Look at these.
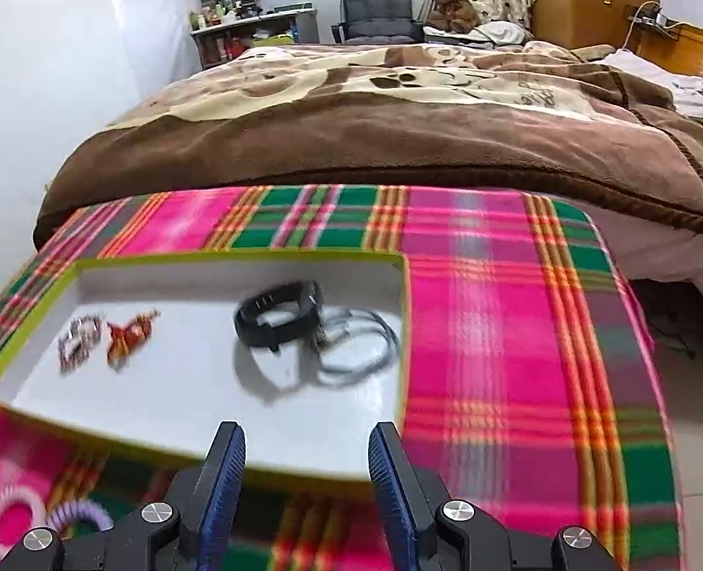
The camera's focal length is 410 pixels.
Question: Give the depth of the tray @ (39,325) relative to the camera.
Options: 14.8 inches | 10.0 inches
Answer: 10.0 inches

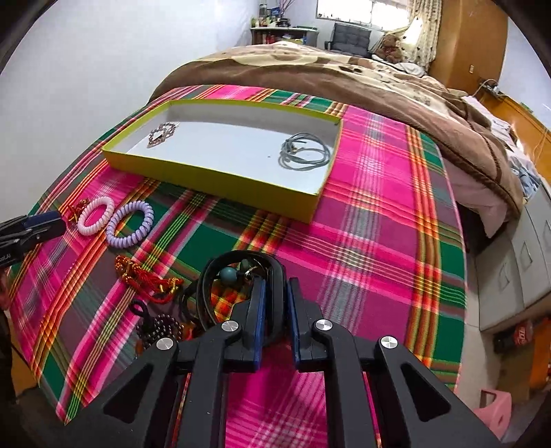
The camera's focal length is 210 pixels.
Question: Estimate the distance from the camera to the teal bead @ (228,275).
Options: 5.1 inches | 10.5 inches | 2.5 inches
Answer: 5.1 inches

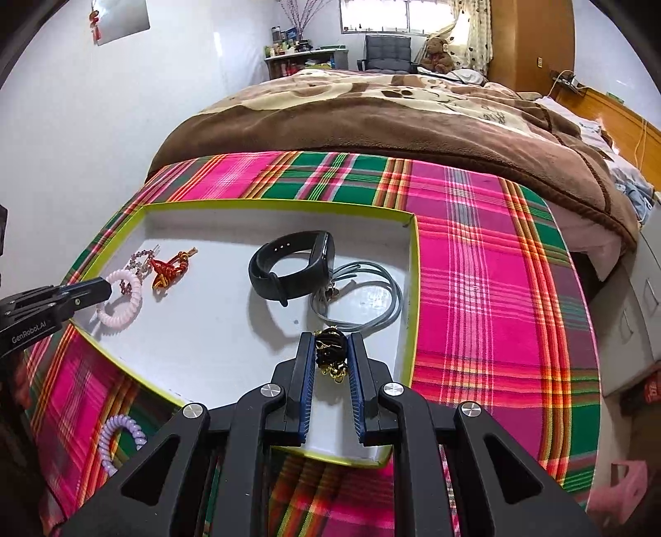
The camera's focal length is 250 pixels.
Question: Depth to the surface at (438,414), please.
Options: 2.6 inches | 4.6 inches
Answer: 2.6 inches

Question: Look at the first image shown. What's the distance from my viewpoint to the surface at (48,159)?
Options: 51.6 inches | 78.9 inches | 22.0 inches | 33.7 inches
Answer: 51.6 inches

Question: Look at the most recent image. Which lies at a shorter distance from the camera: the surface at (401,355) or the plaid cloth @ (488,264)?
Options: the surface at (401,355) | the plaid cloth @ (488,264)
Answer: the surface at (401,355)

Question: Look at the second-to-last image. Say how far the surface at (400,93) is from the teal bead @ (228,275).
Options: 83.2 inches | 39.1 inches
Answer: 39.1 inches

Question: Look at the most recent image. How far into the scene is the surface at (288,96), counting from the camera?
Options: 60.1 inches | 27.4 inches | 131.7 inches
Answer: 27.4 inches

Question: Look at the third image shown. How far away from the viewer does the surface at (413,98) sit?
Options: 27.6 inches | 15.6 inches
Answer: 27.6 inches

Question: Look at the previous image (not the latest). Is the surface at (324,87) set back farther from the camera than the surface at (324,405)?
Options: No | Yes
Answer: Yes

